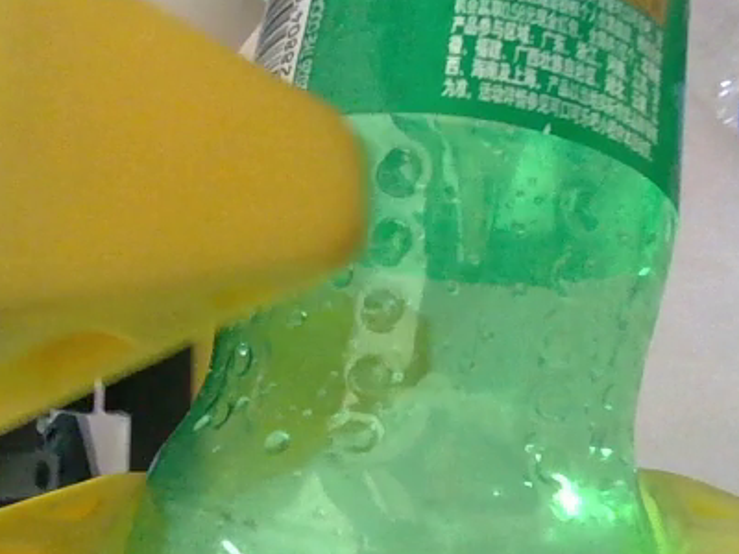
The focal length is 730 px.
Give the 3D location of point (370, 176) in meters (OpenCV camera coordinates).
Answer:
(0.000, -0.010, 0.075)

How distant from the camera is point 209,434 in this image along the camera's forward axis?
78 millimetres

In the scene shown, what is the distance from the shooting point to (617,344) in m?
0.08

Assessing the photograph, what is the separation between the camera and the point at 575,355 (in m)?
0.08

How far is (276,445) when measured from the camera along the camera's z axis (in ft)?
0.24

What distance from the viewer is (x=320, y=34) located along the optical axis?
8.3 centimetres

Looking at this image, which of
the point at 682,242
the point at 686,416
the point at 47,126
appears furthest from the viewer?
the point at 682,242

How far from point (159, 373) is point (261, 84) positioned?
4.86 inches

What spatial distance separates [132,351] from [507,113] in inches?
1.71

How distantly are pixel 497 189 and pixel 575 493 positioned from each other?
3.2 cm

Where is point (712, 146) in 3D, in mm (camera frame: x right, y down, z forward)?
(133, -50, 276)

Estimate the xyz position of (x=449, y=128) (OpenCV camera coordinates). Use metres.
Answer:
(0.008, -0.015, 0.075)

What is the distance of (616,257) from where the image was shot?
0.264 ft

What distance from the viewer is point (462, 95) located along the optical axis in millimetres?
75

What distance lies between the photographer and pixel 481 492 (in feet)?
0.23

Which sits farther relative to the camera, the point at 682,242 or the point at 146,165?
the point at 682,242

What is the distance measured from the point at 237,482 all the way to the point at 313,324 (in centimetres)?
1.7

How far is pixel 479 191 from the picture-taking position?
0.244 feet

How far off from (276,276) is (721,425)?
8.65 inches

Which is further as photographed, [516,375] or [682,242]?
[682,242]

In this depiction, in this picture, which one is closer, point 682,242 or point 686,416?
point 686,416

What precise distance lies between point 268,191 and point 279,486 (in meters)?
0.03

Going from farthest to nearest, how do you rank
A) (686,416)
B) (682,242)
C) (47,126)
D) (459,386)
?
(682,242), (686,416), (459,386), (47,126)
